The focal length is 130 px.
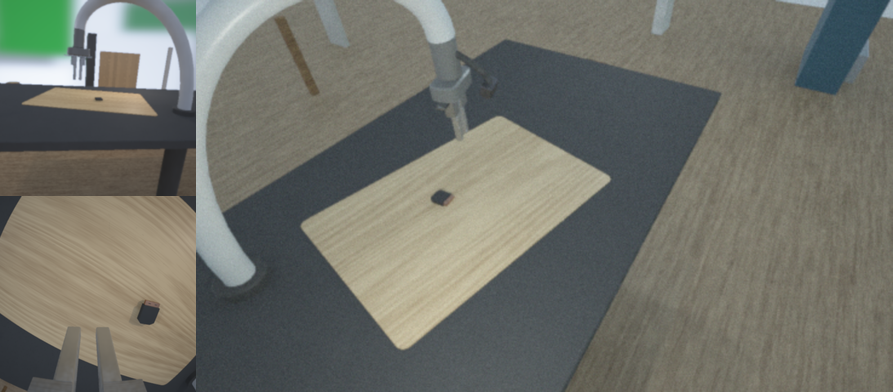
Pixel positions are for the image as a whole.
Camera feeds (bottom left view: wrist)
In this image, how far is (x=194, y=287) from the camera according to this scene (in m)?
0.23

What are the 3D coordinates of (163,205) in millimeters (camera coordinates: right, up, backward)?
(124, 163, -185)

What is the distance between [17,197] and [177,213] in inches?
12.07

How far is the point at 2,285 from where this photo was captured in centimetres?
21.3

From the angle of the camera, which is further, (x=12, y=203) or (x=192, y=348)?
(x=192, y=348)

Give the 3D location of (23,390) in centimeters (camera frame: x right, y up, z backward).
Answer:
(-109.8, -145.5, -138.0)

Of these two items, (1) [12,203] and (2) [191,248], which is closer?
(1) [12,203]

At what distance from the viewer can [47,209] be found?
0.18 meters

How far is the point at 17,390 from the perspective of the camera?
54.71 inches

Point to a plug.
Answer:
[148, 312]

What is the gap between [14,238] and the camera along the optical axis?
0.625ft

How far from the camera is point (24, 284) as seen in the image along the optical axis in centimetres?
21.5

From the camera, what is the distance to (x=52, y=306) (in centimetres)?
22.9

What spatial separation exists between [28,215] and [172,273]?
285 mm

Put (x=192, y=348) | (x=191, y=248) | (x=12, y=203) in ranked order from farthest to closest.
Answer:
(x=192, y=348) → (x=191, y=248) → (x=12, y=203)

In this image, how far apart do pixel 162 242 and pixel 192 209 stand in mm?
119

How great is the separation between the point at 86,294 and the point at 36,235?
0.445ft

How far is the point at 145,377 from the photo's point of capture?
0.971 feet
